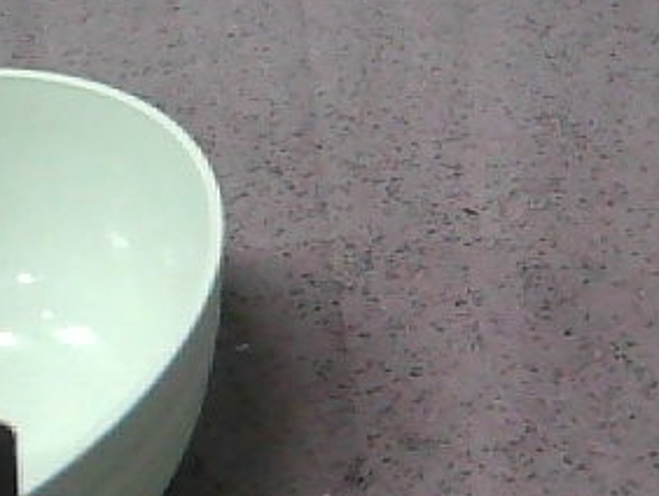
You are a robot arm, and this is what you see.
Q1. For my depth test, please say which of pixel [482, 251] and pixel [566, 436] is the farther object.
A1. Pixel [482, 251].

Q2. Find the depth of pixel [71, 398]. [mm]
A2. 386 millimetres.

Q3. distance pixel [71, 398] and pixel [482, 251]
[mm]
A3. 160 millimetres.

